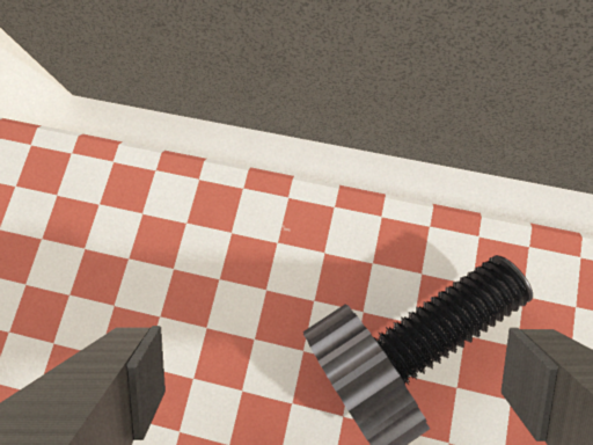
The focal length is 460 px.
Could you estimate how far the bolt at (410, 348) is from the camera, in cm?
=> Roughly 11.9cm.
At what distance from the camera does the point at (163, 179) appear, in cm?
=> Roughly 16.2cm.
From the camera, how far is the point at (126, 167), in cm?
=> Roughly 16.4cm.
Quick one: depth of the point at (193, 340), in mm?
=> Roughly 149mm.
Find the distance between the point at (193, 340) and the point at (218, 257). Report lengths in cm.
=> Roughly 2.8cm.
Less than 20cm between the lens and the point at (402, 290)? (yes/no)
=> Yes.
